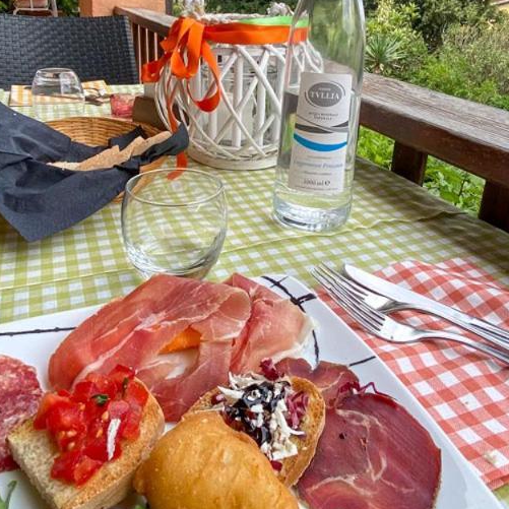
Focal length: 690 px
Between the black cloth napkin at (45, 183) and the prosciutto slice at (183, 337), the greater distance from the camera belongs to the black cloth napkin.
The depth at the bresaola slice at (368, 454) is 35.0 cm.
The distance from the camera to the orange ribbon bow at (200, 50) is 65.1 cm.
From the lens, pixel (271, 426) is about 34.2 cm away.
Along the camera's viewing axis, pixel (215, 473) is 30.9 cm out.
Between the orange ribbon bow at (200, 50) and the black cloth napkin at (45, 183), the distance is 18.8 cm.
